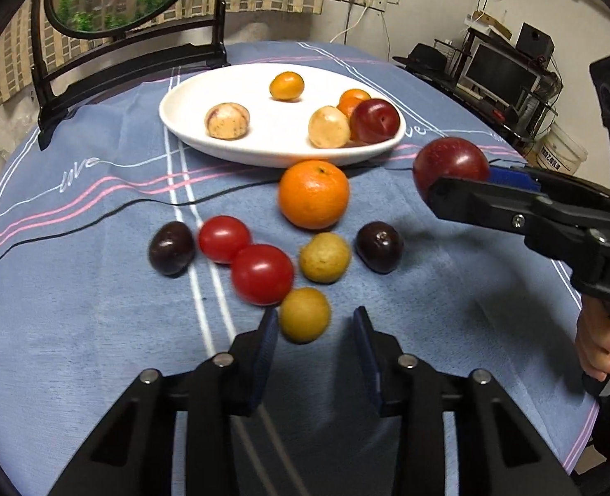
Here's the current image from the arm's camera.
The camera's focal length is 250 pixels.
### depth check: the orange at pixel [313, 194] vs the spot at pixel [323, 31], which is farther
The spot at pixel [323, 31].

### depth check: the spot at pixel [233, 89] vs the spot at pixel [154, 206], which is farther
The spot at pixel [233, 89].

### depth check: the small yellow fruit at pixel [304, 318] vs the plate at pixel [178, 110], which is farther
The plate.

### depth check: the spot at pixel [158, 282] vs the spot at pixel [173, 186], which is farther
The spot at pixel [173, 186].

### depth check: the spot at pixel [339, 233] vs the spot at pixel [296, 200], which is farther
The spot at pixel [339, 233].

